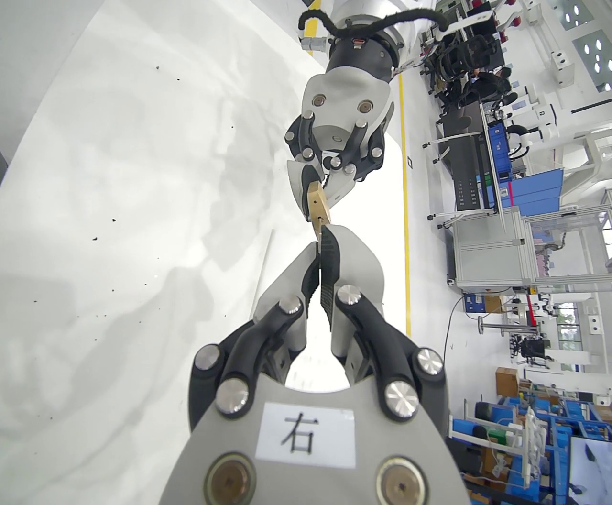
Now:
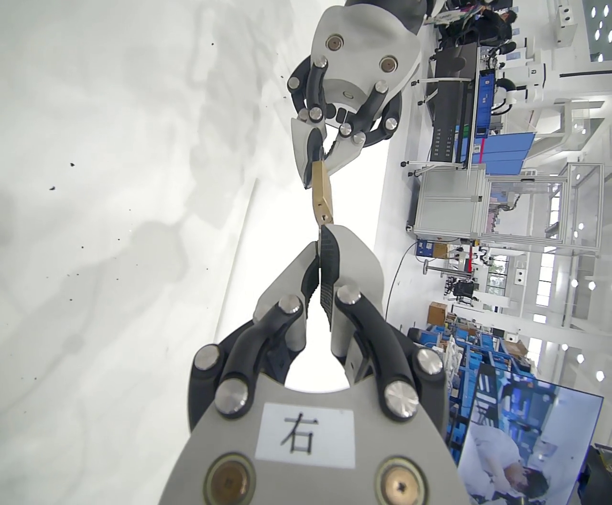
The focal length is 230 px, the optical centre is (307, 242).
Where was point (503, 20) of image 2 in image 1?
[499, 77]
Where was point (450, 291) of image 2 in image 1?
[518, 353]
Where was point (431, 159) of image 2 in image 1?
[458, 208]
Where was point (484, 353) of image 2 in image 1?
[573, 425]
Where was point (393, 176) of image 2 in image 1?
[422, 230]
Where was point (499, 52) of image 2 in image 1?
[502, 104]
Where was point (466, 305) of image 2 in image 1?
[541, 367]
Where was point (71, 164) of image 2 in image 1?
[113, 220]
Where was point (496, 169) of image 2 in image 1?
[532, 211]
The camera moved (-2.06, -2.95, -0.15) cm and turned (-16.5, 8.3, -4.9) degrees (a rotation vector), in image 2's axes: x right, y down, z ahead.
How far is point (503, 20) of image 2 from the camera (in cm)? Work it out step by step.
Same point in image 1: (499, 77)
Lens distortion: too large to triangulate
Estimated depth: about 257.3 cm
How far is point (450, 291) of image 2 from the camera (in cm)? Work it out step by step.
Same point in image 1: (518, 353)
Lens distortion: too large to triangulate
Estimated depth: about 553.4 cm
